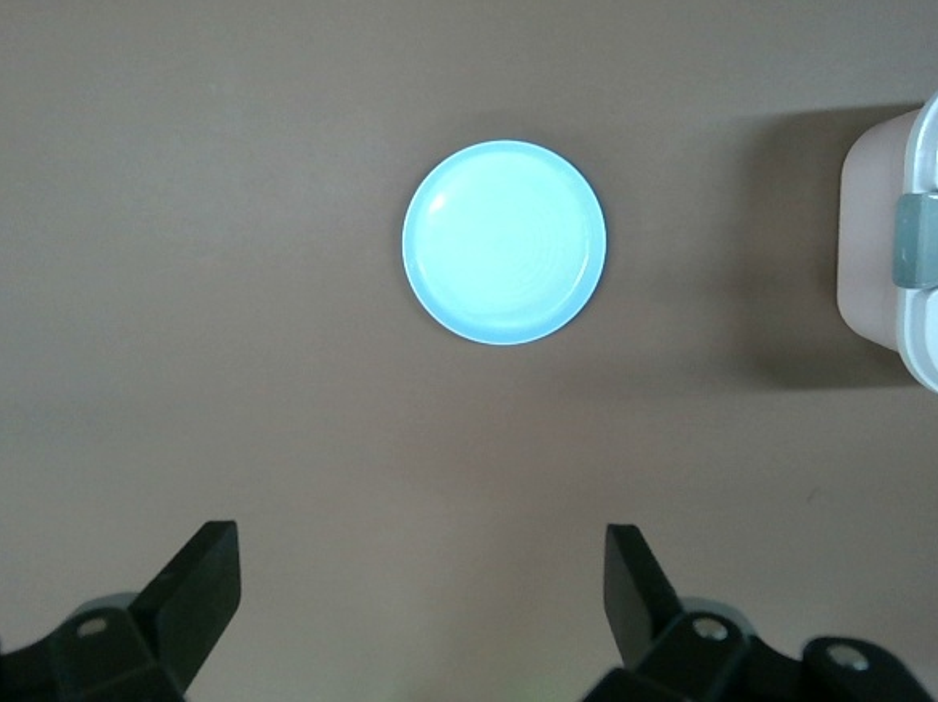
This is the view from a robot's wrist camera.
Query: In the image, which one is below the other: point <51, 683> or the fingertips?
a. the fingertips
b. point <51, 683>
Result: b. point <51, 683>
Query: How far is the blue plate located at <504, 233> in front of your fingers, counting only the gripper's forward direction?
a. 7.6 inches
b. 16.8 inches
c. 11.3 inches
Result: b. 16.8 inches
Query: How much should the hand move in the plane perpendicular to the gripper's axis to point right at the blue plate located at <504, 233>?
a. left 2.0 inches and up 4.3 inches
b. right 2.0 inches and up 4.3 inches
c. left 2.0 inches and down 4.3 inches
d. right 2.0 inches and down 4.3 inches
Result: b. right 2.0 inches and up 4.3 inches
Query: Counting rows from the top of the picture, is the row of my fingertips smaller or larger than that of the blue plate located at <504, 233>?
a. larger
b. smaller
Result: a. larger
